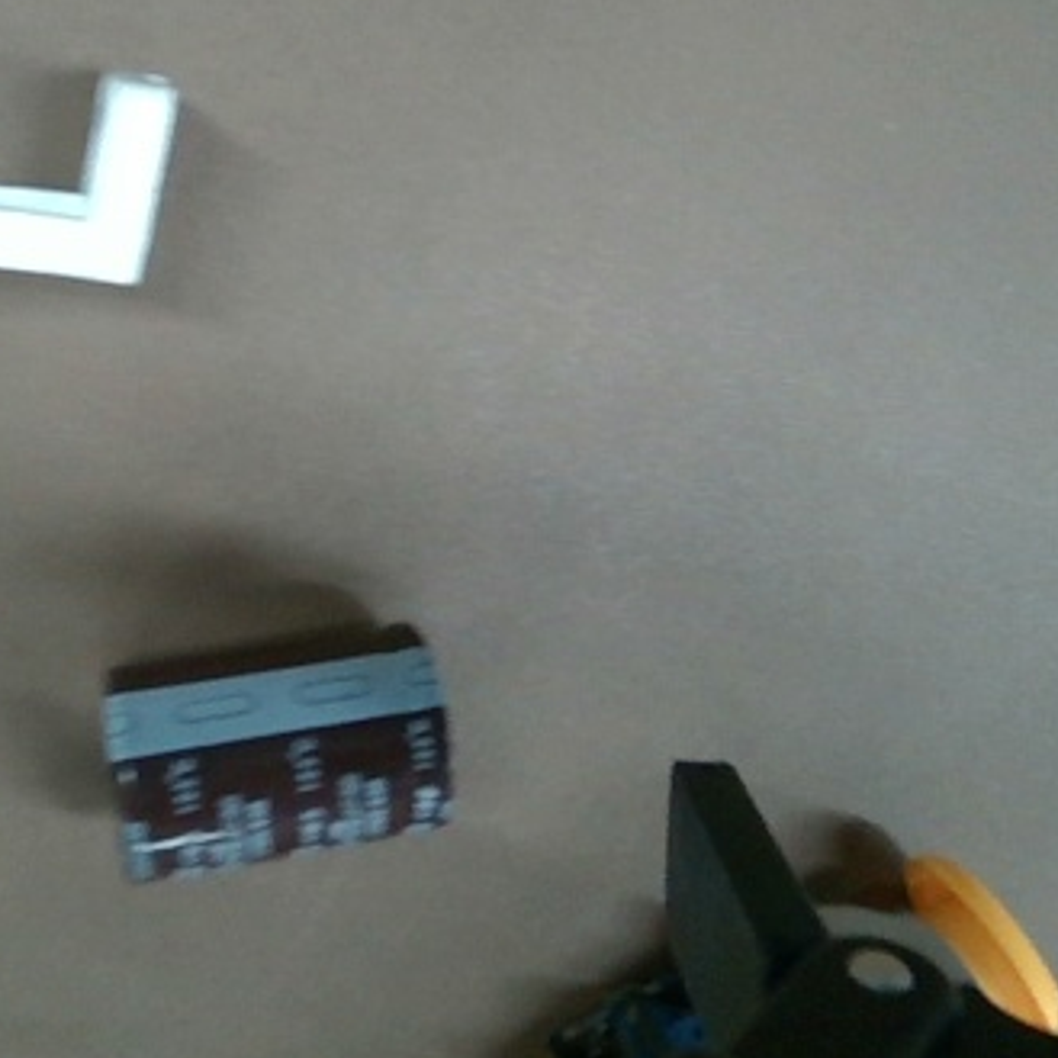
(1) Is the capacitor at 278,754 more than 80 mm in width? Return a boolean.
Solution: false
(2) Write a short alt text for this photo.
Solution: A few small objects lie on a plain grey-brown surface, with a black gripper at the lower right.
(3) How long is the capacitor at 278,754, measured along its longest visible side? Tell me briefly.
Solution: 47 mm end to end.
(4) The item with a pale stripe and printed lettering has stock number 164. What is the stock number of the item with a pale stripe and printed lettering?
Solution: Stock number 164
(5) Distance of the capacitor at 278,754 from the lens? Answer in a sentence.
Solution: It's roughly 171 mm from the lens.
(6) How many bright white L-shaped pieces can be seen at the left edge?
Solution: There is one bright white L-shaped piece.
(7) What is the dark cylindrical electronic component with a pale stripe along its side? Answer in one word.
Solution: Capacitor
